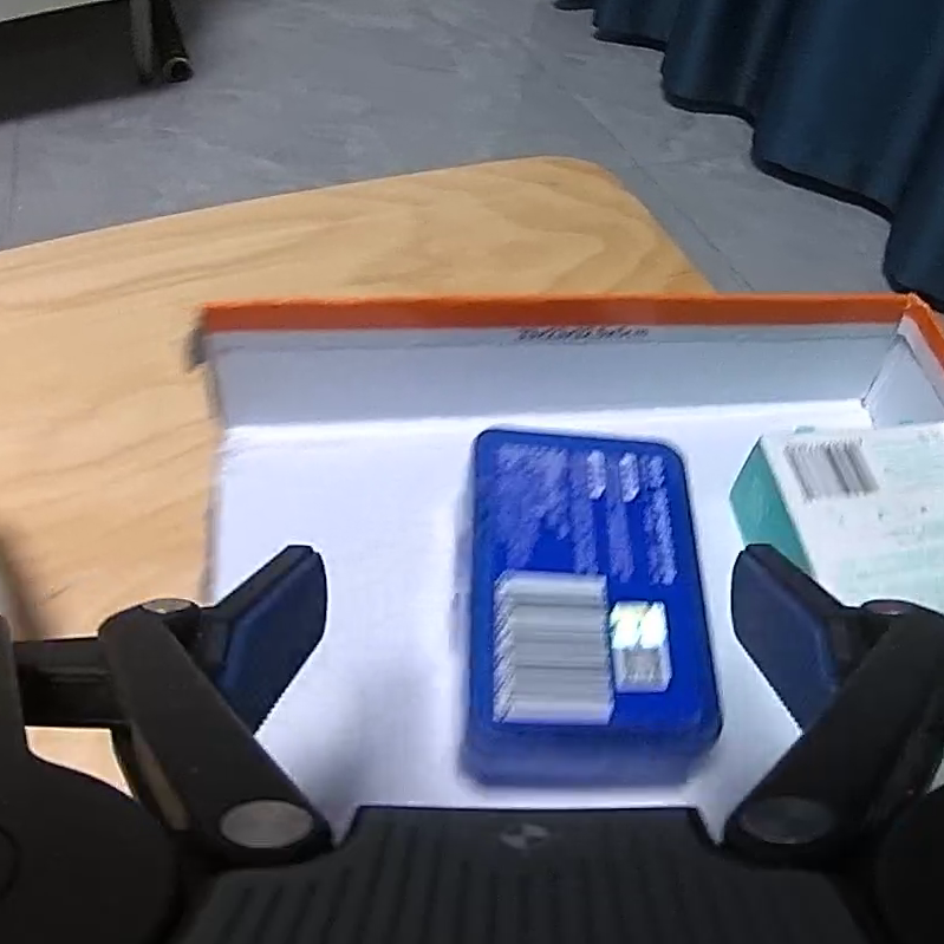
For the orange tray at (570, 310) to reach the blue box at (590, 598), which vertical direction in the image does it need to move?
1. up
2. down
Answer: 2
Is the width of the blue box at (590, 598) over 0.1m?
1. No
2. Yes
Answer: 1
